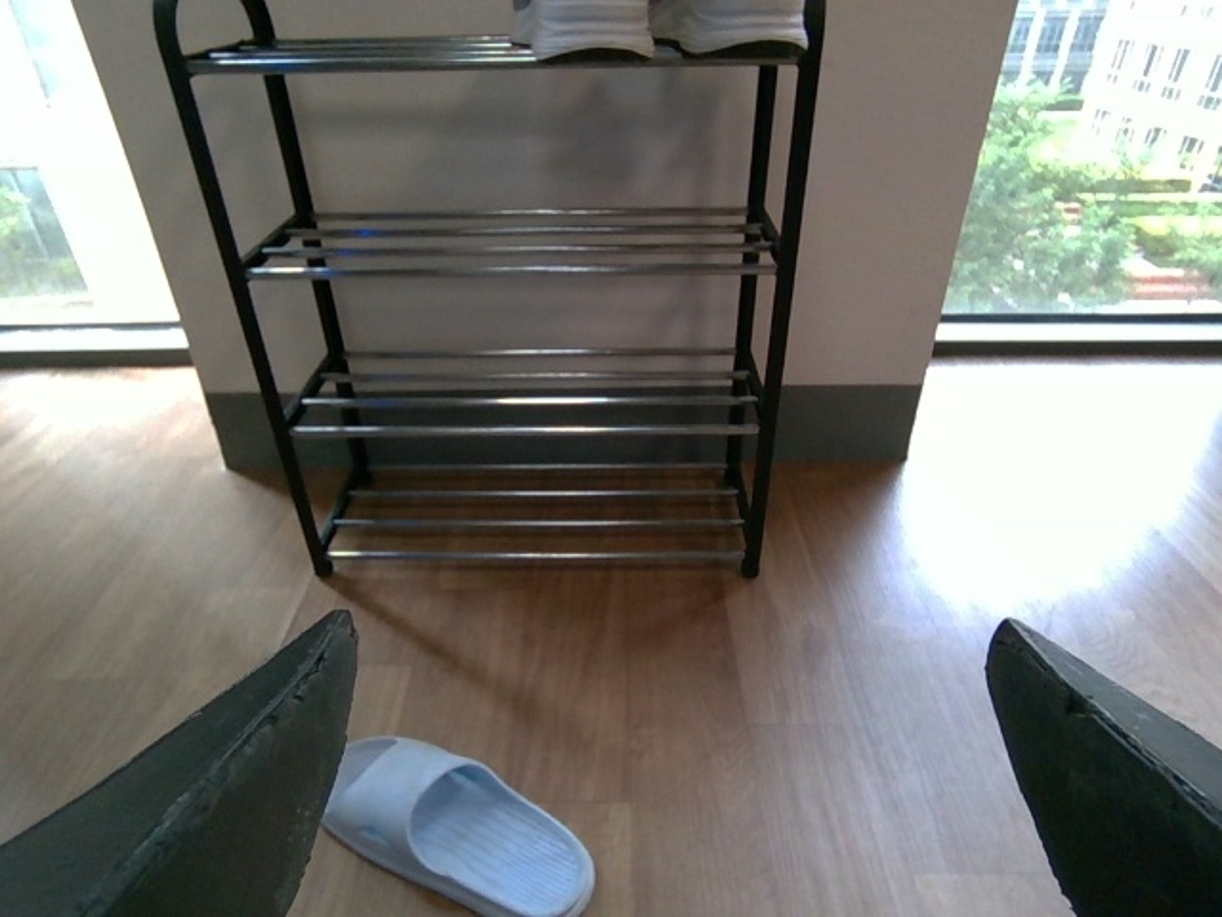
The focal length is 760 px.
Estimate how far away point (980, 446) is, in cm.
111.4
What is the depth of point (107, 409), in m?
1.233
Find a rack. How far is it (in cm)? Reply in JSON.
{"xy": [673, 491], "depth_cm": 98.6}
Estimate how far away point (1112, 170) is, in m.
1.237
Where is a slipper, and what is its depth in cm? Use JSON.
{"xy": [422, 810], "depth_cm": 61.5}
